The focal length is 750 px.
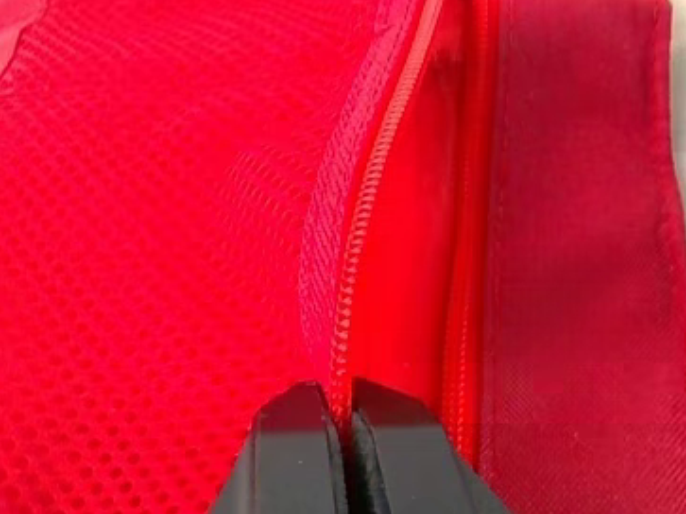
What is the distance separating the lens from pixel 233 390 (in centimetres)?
11.5

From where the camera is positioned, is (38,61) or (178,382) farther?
(38,61)

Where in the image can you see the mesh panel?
[93,354]

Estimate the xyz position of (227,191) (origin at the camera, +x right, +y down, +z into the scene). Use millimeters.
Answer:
(-21, -12, 137)

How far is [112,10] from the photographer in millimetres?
180

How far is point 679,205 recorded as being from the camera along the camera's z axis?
14.2 centimetres

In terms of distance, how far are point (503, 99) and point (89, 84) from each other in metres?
0.088

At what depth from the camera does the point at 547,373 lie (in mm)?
123

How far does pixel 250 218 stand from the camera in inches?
5.20

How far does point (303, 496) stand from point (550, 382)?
0.217 feet

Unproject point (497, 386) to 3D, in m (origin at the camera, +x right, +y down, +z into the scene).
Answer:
(0.024, 0.021, 0.120)

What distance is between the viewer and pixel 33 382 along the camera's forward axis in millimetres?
120

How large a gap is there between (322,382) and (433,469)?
0.117 feet

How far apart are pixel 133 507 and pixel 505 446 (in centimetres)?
5.7

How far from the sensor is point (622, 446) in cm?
11.6

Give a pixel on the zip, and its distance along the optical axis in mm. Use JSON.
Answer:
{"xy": [377, 163], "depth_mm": 111}

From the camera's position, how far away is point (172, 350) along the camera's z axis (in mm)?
121

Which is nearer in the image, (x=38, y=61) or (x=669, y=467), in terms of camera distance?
(x=669, y=467)
